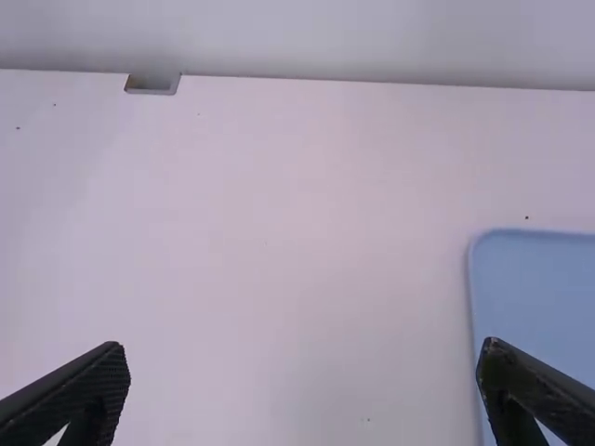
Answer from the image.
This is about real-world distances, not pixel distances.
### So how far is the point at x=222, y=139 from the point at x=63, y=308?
8.9 inches

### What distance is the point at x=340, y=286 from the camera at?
12.9 inches

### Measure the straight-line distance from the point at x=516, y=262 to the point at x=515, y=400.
11.4 inches

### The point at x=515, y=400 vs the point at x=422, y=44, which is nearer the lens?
the point at x=515, y=400

